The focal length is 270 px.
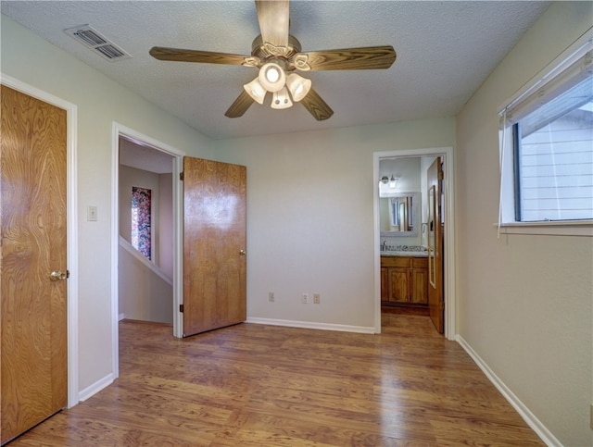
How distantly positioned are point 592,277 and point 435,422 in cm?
118

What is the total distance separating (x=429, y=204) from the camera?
3.66 meters

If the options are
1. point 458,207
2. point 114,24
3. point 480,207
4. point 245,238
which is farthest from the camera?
point 245,238

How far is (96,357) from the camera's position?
6.59 ft

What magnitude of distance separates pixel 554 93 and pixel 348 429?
2232 millimetres

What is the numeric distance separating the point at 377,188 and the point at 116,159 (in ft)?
8.48

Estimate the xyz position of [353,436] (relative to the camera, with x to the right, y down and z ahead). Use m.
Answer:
(0.33, 1.24, 1.54)

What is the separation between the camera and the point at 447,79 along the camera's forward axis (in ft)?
7.06

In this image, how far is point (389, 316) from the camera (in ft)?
12.1

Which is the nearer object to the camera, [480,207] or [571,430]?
[571,430]

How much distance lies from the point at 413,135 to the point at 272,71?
6.92 feet

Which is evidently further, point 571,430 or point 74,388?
point 74,388

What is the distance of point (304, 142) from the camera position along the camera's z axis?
331 cm

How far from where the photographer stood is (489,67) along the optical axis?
6.51 ft

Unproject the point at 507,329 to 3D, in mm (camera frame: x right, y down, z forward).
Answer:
(1496, 756, 1884)

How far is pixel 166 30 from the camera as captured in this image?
1.62m

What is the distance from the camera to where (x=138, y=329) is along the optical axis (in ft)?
10.9

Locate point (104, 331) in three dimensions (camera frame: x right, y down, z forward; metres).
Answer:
(-1.50, 0.85, 2.08)

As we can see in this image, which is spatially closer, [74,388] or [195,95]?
[74,388]

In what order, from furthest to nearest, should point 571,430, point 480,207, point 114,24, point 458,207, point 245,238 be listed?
point 245,238 > point 458,207 > point 480,207 > point 114,24 > point 571,430

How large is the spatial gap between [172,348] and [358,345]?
1905mm

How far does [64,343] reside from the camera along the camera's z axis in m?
1.79

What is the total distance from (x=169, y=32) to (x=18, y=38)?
33.5 inches
